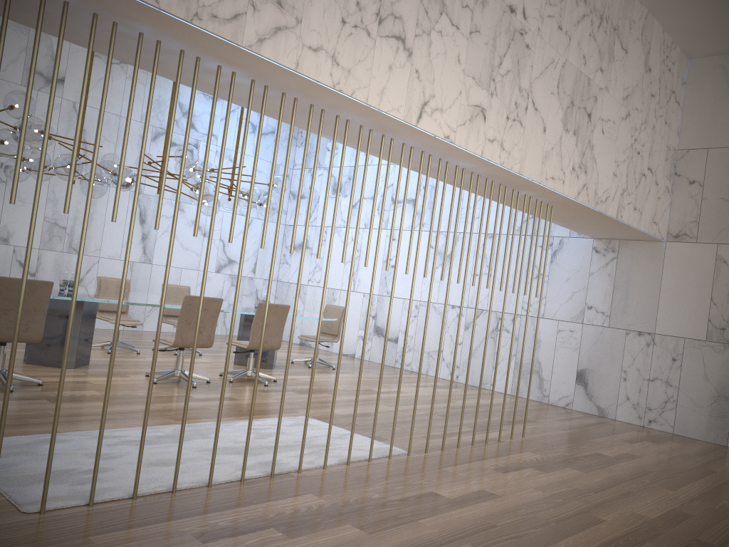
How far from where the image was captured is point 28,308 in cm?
565

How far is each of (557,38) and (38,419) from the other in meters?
5.48

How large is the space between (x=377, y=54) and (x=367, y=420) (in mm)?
3676

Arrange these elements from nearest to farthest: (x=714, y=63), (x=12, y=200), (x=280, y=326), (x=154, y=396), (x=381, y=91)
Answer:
(x=12, y=200)
(x=381, y=91)
(x=154, y=396)
(x=280, y=326)
(x=714, y=63)

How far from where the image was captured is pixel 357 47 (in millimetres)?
4005

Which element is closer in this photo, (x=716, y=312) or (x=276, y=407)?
(x=276, y=407)

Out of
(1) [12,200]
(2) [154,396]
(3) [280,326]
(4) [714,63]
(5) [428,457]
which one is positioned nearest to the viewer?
(1) [12,200]

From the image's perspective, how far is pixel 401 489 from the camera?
4.25m

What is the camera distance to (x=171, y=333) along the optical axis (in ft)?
39.1

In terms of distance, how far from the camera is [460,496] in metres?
4.29

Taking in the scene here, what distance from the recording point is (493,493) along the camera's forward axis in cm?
444

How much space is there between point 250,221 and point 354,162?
253cm

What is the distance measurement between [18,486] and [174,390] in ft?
10.5

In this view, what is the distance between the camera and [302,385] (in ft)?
26.2

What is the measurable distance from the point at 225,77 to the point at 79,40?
846 mm

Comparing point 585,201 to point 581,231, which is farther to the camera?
point 581,231

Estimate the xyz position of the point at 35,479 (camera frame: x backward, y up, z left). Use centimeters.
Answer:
(-349, -114, 182)

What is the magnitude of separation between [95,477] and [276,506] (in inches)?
39.3

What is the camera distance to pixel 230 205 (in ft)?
30.2

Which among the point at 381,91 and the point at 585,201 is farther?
the point at 585,201

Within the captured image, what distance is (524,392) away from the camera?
31.6 ft

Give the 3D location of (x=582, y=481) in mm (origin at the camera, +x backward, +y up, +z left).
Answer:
(-5111, -1686, -1766)

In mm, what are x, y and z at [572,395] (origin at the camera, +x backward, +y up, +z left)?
(-9129, -1765, -3011)
